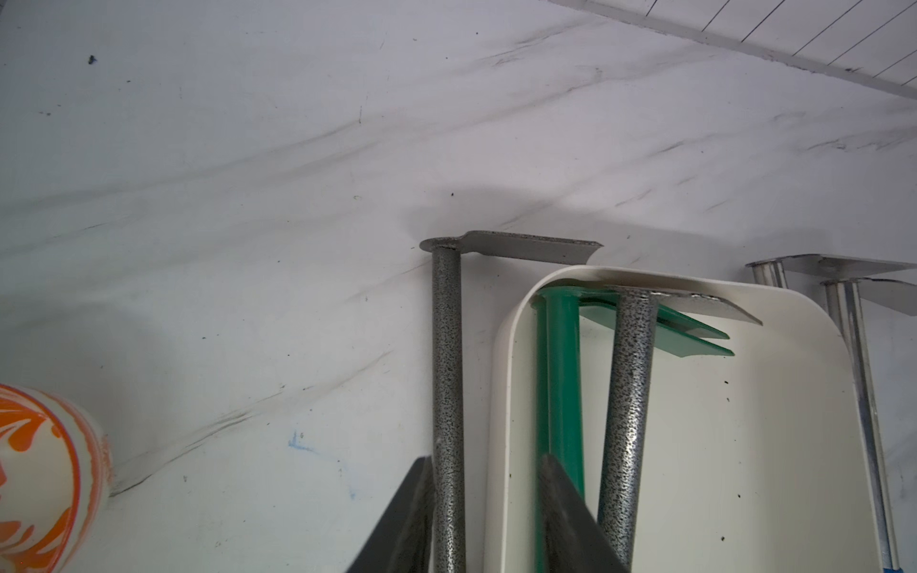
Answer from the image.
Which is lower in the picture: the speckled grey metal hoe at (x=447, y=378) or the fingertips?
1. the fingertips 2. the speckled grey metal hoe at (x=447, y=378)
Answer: 1
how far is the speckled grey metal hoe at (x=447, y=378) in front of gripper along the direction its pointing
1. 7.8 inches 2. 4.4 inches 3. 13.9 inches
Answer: 2
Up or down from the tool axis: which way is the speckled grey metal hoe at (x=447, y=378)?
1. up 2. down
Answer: 2
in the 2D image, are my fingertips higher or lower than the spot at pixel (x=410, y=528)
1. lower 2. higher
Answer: 2
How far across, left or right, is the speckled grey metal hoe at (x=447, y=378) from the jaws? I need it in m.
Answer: Left 0.017 metres.
